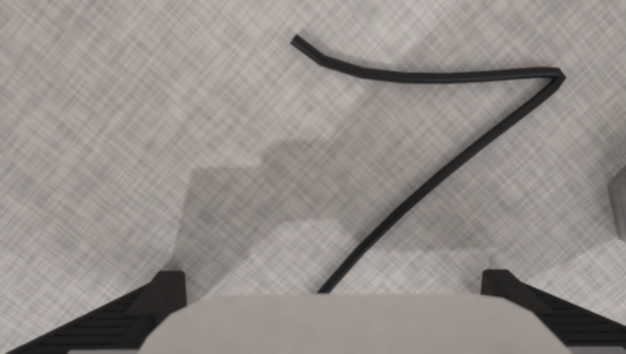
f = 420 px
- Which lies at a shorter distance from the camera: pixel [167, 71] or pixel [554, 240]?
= pixel [167, 71]
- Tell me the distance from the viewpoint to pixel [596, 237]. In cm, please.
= 15.7
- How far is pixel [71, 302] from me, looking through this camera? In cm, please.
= 15.1
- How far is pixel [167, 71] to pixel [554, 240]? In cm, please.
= 14.9
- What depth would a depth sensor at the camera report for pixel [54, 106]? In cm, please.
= 13.6
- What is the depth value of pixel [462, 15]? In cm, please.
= 13.6
